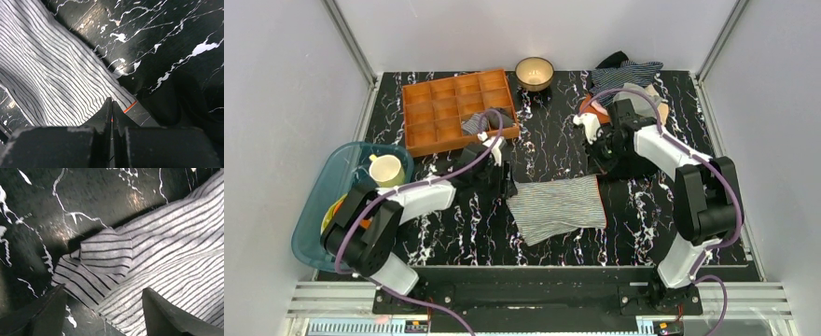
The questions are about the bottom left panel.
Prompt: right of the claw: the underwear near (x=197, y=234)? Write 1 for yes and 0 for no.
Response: 1

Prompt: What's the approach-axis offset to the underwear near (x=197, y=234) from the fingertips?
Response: 2.0 inches

